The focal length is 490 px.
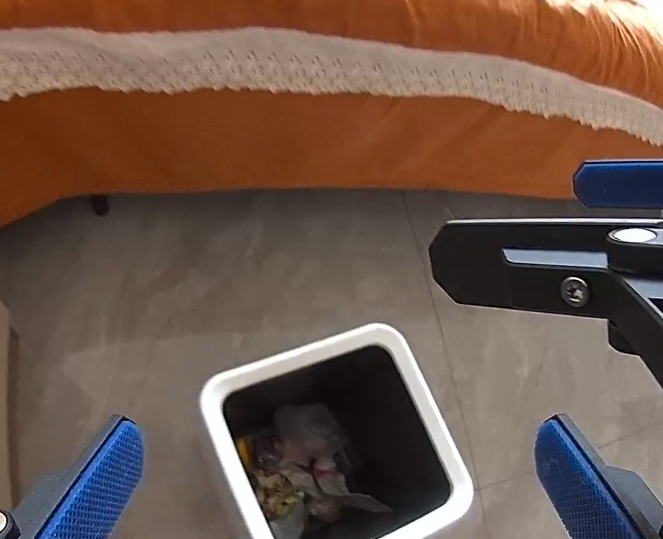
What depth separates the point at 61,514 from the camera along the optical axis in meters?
0.071

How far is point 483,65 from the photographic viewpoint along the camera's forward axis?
541mm

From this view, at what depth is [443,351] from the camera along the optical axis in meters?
0.818

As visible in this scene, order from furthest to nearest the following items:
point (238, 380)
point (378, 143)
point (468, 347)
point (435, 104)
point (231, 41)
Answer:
point (468, 347)
point (378, 143)
point (435, 104)
point (231, 41)
point (238, 380)

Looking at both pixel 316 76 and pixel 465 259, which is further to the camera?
pixel 316 76

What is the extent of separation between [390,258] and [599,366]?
50.3 cm

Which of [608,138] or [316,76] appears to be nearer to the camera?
[316,76]

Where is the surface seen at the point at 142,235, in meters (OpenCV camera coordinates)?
(-0.322, -0.061, 0.786)

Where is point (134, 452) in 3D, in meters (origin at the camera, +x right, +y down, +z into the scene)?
(-0.047, 0.043, 0.103)

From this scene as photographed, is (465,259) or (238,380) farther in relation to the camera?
(238,380)

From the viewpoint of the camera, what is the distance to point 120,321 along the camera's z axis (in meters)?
0.709

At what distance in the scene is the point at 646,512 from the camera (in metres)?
0.067

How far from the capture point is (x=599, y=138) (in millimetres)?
691

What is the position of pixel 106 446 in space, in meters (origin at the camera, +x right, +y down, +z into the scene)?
(-0.049, 0.038, 0.093)

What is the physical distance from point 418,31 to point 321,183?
30.8cm

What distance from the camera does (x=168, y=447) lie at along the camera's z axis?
2.101 feet

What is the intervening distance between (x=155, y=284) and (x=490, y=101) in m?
0.577

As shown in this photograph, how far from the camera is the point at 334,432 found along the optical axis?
0.630 metres

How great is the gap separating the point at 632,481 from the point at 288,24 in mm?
496

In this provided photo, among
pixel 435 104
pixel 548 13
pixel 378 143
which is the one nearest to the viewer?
pixel 548 13

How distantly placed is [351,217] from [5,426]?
681 millimetres

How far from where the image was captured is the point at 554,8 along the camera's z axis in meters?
0.501

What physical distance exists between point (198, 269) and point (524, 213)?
0.695 meters
